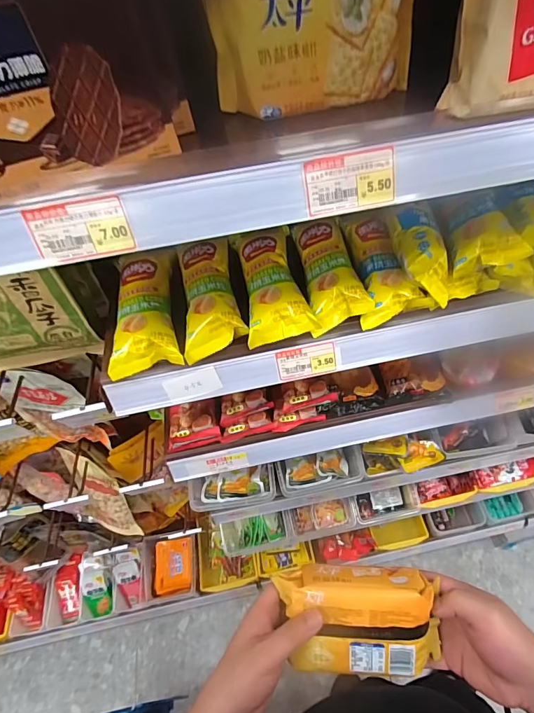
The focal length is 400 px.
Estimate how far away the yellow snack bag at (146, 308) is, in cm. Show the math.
Endpoints: (133, 253), (146, 371)
True span ≈ 13.8 cm
Span in the image = √((146 − 133)² + (371 − 253)²) = 119 px
Distance from the camera = focal length × true span ÷ span in the image = 400 × 13.8 ÷ 119 = 46.4 cm
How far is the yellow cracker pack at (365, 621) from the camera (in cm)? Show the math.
Endpoints: (273, 584), (437, 584)
True span ≈ 14.9 cm
Span in the image = 437 − 273 = 164 px
Distance from the camera = focal length × true span ÷ span in the image = 400 × 14.9 ÷ 164 = 36.3 cm
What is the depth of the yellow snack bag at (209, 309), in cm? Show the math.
Endpoints: (194, 243), (217, 353)
True span ≈ 13.6 cm
Span in the image = √((217 − 194)² + (353 − 243)²) = 112 px
Distance from the camera = focal length × true span ÷ span in the image = 400 × 13.6 ÷ 112 = 48.6 cm
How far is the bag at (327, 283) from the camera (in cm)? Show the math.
Endpoints: (310, 221), (343, 322)
True span ≈ 13.0 cm
Span in the image = √((343 − 310)² + (322 − 221)²) = 106 px
Distance from the camera = focal length × true span ÷ span in the image = 400 × 13.0 ÷ 106 = 49.1 cm
